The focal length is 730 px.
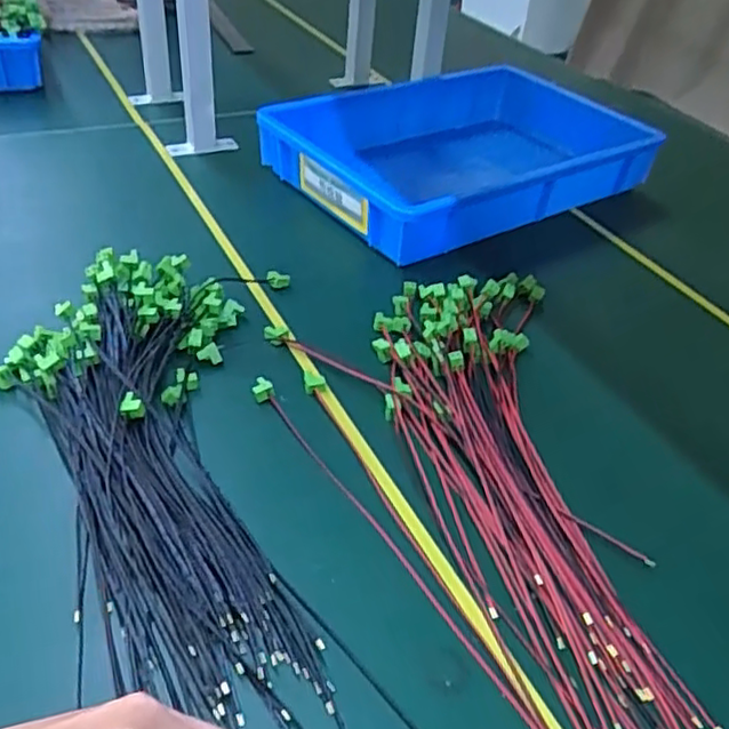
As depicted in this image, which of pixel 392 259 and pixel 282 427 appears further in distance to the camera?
pixel 392 259

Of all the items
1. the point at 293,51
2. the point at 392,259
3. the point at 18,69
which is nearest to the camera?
the point at 392,259

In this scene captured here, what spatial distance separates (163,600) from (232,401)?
0.603 feet

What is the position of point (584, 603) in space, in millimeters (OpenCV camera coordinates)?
(139, 151, 463)

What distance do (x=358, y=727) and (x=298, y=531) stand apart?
13.5 centimetres

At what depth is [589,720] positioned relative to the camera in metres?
0.411

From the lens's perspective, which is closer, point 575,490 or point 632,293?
point 575,490

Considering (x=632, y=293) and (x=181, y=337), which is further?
(x=632, y=293)

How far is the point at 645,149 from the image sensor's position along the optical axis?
0.881m

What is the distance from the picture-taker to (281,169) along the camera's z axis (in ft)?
2.799

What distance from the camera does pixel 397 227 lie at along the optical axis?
726mm

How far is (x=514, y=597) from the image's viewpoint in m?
0.469

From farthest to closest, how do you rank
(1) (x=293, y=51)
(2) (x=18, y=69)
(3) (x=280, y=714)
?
(1) (x=293, y=51) > (2) (x=18, y=69) > (3) (x=280, y=714)

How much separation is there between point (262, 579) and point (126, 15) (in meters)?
1.089

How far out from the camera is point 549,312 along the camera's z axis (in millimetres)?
734

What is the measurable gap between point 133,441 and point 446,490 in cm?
22.8

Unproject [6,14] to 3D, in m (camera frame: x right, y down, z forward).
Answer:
(-0.468, -0.457, 0.959)

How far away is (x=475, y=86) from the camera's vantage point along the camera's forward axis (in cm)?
103.1

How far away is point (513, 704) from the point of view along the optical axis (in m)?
0.417

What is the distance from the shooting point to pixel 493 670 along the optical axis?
0.433 metres

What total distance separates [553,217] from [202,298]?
0.447 m

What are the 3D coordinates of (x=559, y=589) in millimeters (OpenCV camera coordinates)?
(126, 145, 473)

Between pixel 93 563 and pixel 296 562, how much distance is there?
0.126 metres
